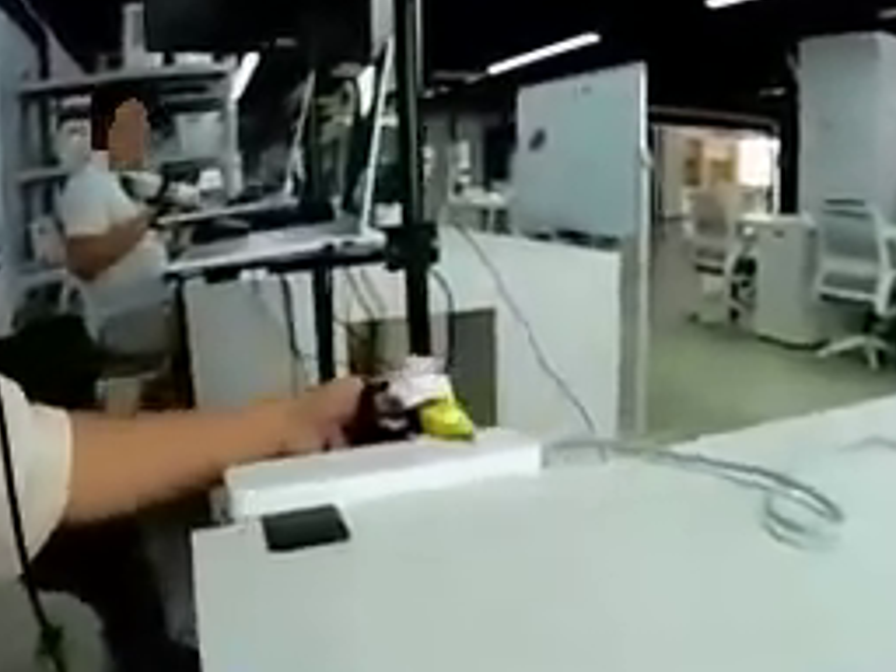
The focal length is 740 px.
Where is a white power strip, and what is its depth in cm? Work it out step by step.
Location: (344, 481)
Opposite edges: (224, 498), (542, 447)
Size in pixels = √((542 − 224)² + (498 − 447)²) = 322 px
True size ≈ 22.7 cm
Depth = focal length × true size / size in pixels = 740 × 22.7 / 322 = 52.2 cm
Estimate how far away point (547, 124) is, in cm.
274.2
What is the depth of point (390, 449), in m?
0.538
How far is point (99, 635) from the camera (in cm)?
147.1
